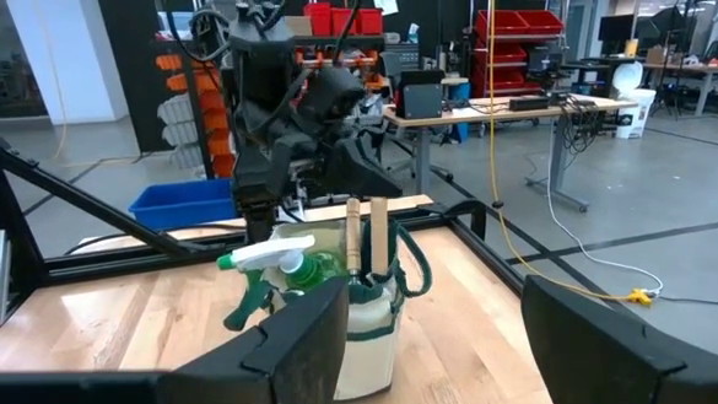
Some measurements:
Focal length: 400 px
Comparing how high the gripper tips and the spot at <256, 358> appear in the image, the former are higher.
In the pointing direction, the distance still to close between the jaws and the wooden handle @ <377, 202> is 11.4 inches.
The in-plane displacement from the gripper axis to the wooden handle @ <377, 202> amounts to 1.1 inches to the left and 2.6 inches down.
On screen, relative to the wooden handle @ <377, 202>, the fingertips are lower.
